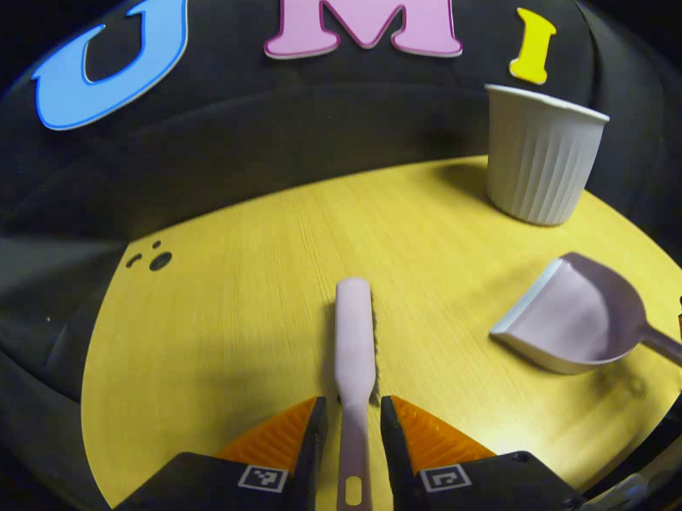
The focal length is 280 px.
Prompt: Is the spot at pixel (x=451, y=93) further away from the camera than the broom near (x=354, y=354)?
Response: yes

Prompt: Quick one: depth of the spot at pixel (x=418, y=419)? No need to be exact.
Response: 11 centimeters

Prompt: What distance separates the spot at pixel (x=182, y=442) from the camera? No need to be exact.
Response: 18 centimeters

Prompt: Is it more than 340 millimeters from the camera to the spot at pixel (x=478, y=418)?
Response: no

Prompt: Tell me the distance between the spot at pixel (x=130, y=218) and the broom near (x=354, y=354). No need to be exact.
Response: 50 centimeters

